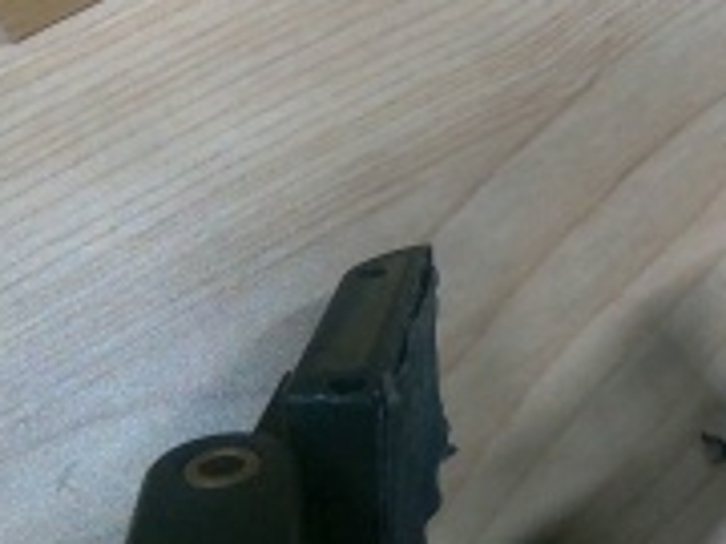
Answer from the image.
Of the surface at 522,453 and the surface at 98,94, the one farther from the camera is the surface at 98,94.
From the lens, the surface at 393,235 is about 120 millimeters away.
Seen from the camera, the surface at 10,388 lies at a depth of 120 millimeters.
